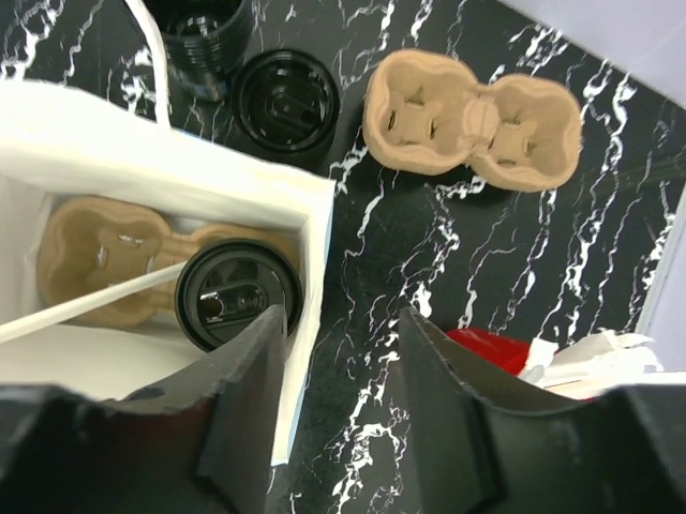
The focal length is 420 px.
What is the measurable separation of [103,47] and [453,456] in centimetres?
47.7

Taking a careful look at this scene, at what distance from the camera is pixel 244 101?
35.3cm

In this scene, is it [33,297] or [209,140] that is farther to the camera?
[209,140]

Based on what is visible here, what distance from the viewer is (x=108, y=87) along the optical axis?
399mm

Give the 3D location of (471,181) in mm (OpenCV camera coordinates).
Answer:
(136, -88, 461)

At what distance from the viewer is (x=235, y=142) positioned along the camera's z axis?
418 millimetres

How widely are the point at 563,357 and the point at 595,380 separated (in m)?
0.025

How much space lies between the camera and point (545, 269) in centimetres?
47.5

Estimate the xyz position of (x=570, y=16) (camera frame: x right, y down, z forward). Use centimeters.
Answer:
(24.7, -27.1, 45.9)

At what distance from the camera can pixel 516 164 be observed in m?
0.439

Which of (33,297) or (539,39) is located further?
(539,39)

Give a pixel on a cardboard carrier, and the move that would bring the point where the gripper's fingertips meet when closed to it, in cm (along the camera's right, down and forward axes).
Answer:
[97,252], offset (-22.9, -2.8, 23.6)

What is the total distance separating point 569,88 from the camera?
0.486 meters

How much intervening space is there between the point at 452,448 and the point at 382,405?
0.381m

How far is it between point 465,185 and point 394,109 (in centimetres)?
11.5

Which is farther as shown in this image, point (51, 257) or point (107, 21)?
point (107, 21)

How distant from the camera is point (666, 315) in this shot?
506 millimetres

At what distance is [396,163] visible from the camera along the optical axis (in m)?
0.385
